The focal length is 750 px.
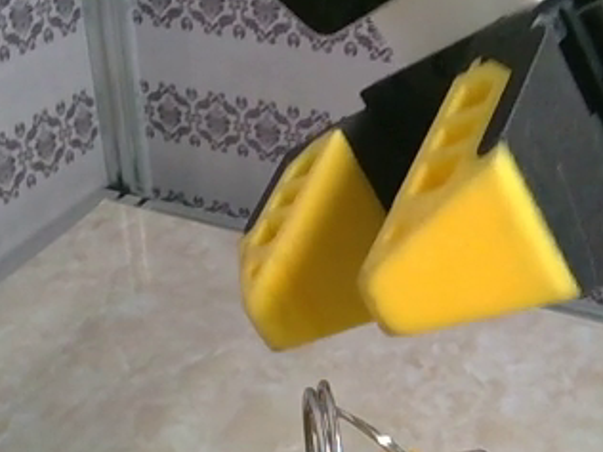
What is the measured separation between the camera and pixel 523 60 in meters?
0.15

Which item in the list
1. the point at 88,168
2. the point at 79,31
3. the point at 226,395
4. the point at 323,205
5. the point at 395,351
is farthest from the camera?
the point at 88,168

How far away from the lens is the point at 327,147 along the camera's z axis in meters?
0.20

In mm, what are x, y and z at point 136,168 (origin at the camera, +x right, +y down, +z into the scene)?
(-192, -67, 890)

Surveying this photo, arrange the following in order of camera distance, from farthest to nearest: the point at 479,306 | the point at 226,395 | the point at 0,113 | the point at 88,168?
the point at 88,168 > the point at 0,113 > the point at 226,395 > the point at 479,306

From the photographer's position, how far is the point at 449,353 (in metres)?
0.62

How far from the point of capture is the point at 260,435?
1.770ft

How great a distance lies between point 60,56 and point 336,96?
0.28 metres

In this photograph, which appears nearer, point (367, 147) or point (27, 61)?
point (367, 147)

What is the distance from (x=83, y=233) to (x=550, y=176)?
0.68m

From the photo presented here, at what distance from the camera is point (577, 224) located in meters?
0.15

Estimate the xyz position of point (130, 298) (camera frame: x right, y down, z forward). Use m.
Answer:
(-0.152, 0.065, 0.677)

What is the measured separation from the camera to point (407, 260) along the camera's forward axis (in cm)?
14.2

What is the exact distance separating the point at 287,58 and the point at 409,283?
2.112 feet

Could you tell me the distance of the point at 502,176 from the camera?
0.451 ft

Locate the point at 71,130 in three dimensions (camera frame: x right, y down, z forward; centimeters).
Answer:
(-24.5, -10.2, 81.5)

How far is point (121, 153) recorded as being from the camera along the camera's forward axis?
0.88 meters

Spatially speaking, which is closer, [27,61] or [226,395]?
[226,395]

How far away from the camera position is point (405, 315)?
144 mm

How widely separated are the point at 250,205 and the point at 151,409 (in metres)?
0.35

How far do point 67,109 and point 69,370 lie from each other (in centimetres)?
32.1

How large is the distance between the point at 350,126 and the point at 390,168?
0.02 m
